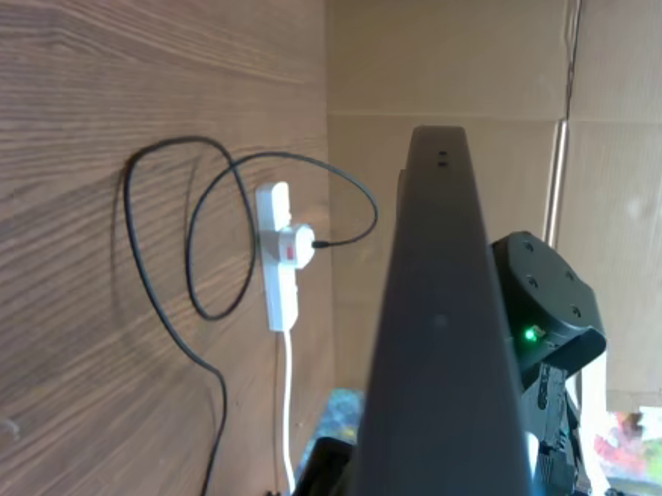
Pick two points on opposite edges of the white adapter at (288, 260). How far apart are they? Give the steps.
Real span ~ 20.5 cm
Edges: (281, 181), (294, 323)
Apparent span = sqrt((294 - 281)**2 + (323 - 181)**2) = 143 px
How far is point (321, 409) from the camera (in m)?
0.981
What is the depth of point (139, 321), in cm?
40.1
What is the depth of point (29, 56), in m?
0.287
